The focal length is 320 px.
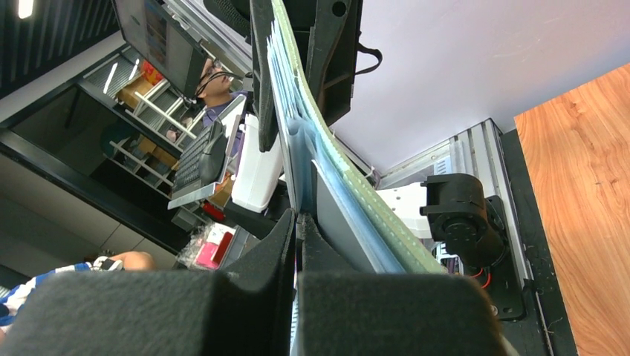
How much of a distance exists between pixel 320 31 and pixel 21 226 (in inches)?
184.15

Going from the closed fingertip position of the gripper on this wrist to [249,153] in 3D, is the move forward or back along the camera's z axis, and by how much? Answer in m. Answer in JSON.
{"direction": "forward", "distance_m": 0.252}

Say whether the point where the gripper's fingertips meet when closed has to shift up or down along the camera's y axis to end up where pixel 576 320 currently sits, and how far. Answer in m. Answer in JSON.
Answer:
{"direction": "down", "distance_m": 0.138}

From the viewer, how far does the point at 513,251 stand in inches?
17.43

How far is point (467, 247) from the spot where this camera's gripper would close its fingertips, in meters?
0.331

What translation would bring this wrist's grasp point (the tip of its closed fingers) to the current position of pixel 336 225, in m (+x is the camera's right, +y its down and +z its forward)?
(0.013, -0.004, -0.050)

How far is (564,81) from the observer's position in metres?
0.560

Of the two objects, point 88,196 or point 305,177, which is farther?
point 88,196

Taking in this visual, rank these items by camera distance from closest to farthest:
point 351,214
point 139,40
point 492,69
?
point 351,214 → point 492,69 → point 139,40

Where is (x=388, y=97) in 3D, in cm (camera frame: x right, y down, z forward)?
(16.2, -16.6, 67.4)

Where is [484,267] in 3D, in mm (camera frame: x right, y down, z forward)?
(239, 126, 439)

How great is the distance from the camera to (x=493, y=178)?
553mm

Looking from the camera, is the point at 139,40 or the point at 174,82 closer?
the point at 139,40

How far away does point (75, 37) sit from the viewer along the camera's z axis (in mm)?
3666

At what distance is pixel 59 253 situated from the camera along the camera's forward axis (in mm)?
3595

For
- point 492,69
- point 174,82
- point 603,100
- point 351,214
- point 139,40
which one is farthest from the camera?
point 174,82

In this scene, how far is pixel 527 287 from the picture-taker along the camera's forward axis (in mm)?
395

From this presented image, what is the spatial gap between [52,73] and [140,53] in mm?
3960

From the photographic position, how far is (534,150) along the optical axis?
1.705ft

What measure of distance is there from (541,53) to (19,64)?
170.43 inches

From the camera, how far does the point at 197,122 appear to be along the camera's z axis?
4.305 meters

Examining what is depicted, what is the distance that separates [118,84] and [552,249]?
4.819 meters

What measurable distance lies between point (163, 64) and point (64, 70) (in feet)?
13.459

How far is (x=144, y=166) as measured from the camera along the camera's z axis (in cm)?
422.5

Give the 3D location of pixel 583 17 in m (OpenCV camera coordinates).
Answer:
(0.421, -0.247, 0.492)

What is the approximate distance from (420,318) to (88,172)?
4.656m

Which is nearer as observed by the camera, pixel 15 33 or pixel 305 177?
pixel 305 177
